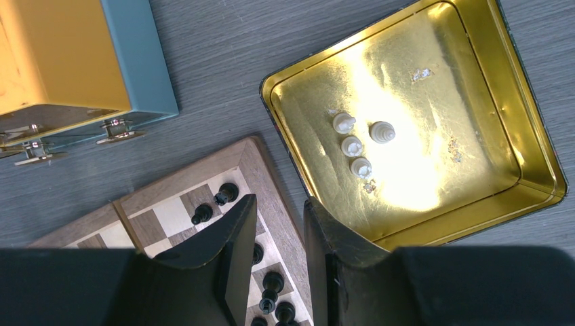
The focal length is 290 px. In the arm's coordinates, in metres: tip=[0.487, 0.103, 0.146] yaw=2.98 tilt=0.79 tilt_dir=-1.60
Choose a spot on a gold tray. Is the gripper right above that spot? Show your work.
Gold tray: pixel (468, 173)
Where the gripper would land: (297, 173)
Offset right in the picture ~ 0.150 m
Offset up in the picture ~ 0.002 m
Picture right, in the arm's axes = (cos(yaw), sin(yaw)) = (cos(2.98), sin(2.98)) = (-0.987, 0.161)
Picture up, in the arm's axes = (-sin(yaw), cos(yaw)) = (-0.161, -0.987)
Move = offset right * picture right + offset up * picture up = 0.150 * (-0.987, 0.161) + 0.002 * (-0.161, -0.987) = (-0.148, 0.022) m
New position = tip + move = (0.487, 0.103) + (-0.148, 0.022) = (0.339, 0.125) m
Length of the move = sqrt((-0.148)**2 + 0.022**2) = 0.150 m
Lined up (within 0.02 m)? 0.150 >= 0.02, so no
